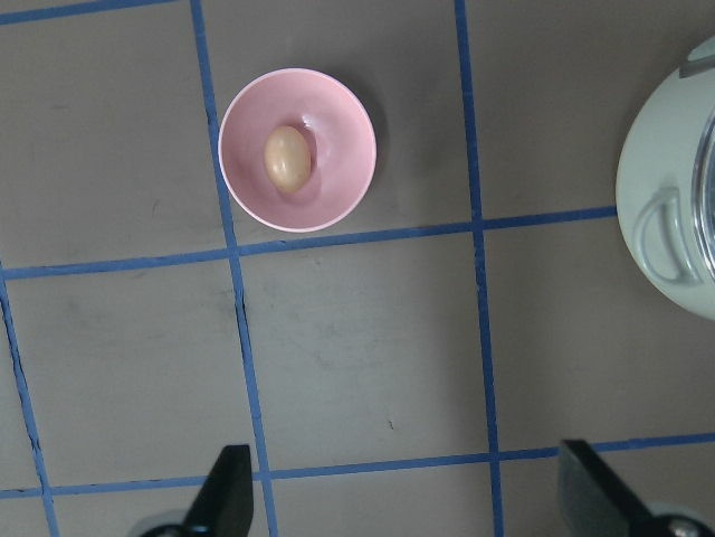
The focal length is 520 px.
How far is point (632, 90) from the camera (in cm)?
47.2
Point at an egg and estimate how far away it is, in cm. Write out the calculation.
Location: (287, 157)
Edges: (279, 126), (296, 191)
Span in the image = √((296 - 279)² + (191 - 126)²) = 67 px
Physical span ≈ 6.0 cm
Distance = focal length · physical span / span in the image = 520 · 6.0 / 67 = 46.6 cm
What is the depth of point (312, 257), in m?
0.505
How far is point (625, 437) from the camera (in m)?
0.524
